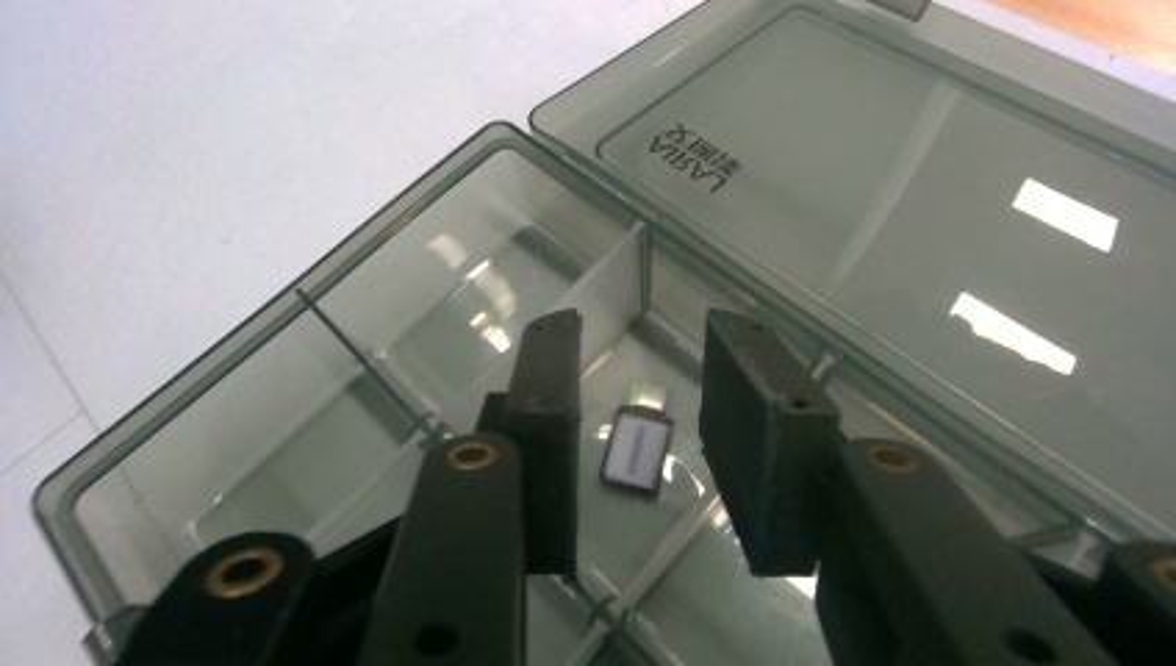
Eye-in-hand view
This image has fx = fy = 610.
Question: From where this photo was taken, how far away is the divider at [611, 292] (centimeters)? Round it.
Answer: About 14 cm

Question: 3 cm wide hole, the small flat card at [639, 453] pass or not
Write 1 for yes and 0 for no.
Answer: 1

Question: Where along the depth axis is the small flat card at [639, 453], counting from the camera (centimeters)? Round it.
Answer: About 15 cm

